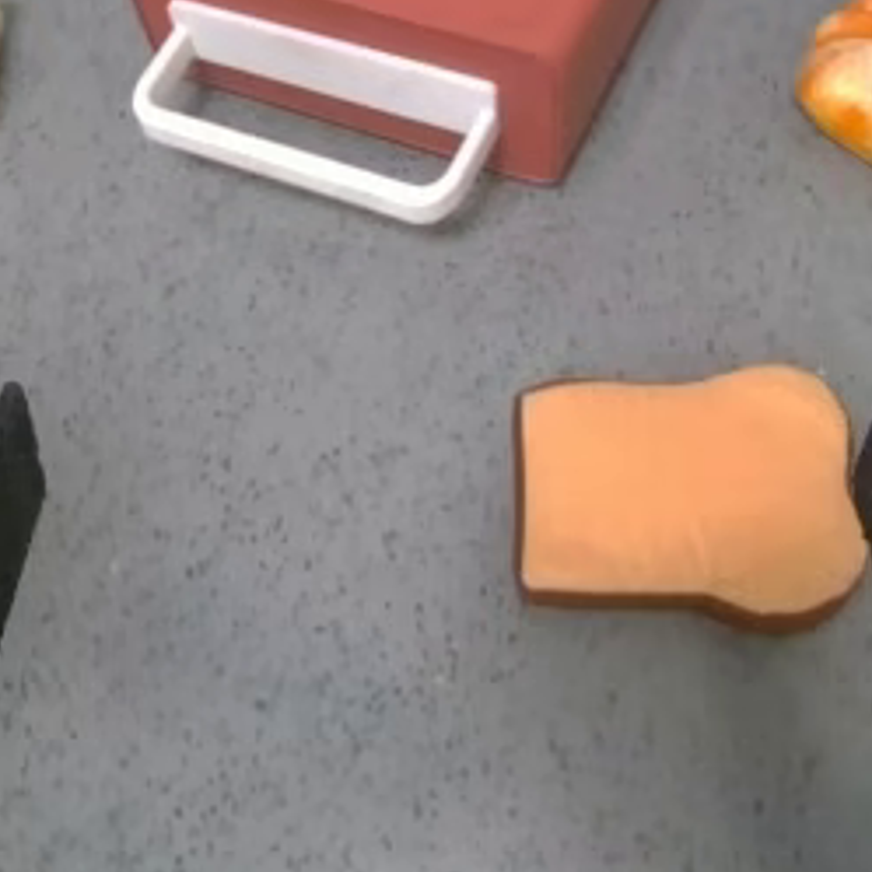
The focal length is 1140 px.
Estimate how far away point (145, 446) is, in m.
0.459
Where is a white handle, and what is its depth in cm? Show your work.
Location: (285, 54)
Edge pixels: (294, 185), (336, 40)
Span in pixels = √((336 − 294)² + (185 − 40)²) = 151 px
Physical span ≈ 6.2 cm
Distance from the camera = focal length × physical span ÷ span in pixels = 1140 × 6.2 ÷ 151 = 46.8 cm
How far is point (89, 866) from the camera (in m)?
0.396
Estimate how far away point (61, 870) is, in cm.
39.6
